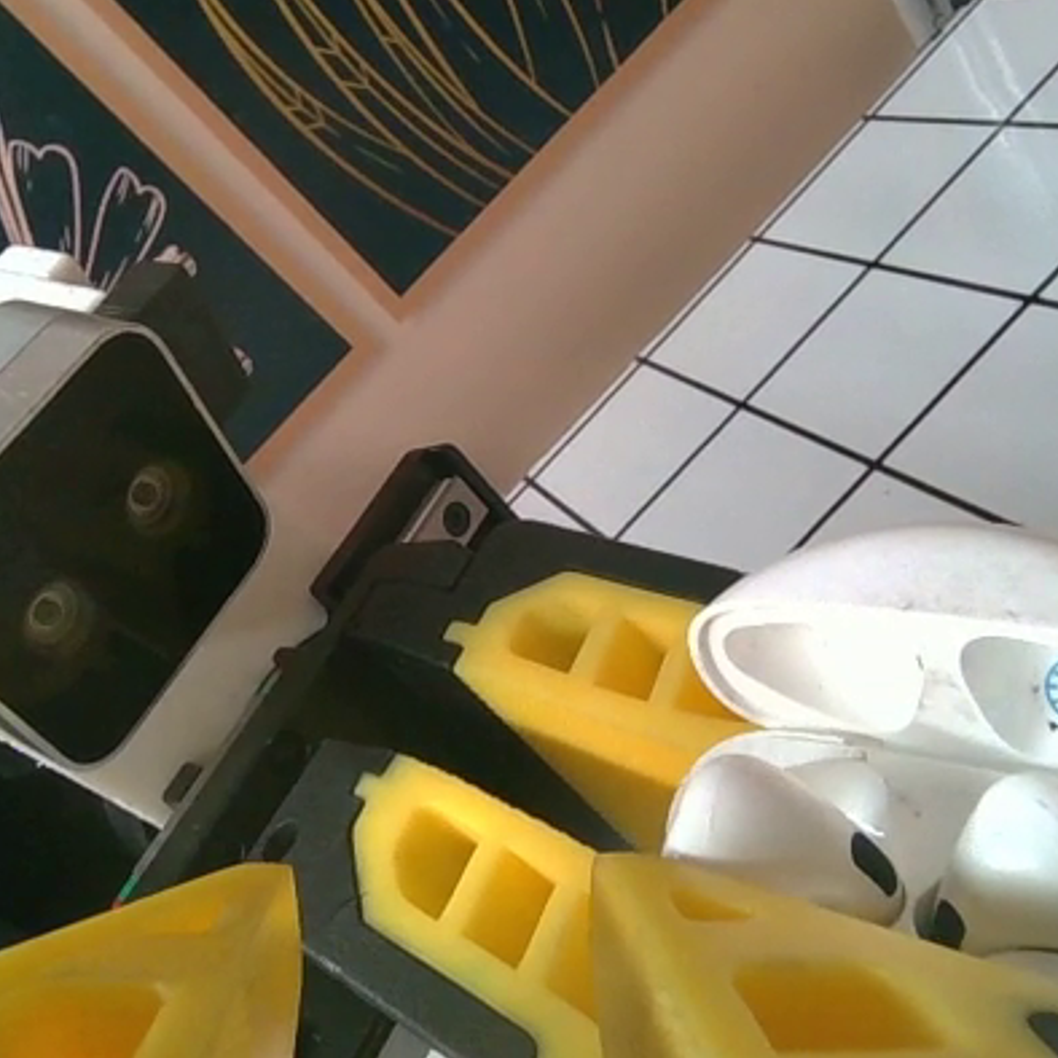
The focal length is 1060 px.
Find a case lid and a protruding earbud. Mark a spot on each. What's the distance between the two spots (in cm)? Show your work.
Case lid: at (992, 645), depth ≈ 8.8 cm
Protruding earbud: at (747, 820), depth ≈ 9.4 cm
Offset in the image plane ≈ 2.5 cm
Depth offset = 9.4 - 8.8 = 0.6 cm
Total distance = sqrt(offset in the image plane^2 + depth offset^2) = sqrt(2.5^2 + 0.6^2) = 2.6 cm
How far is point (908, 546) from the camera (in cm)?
9.3
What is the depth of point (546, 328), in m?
0.702
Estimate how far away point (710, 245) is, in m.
0.718
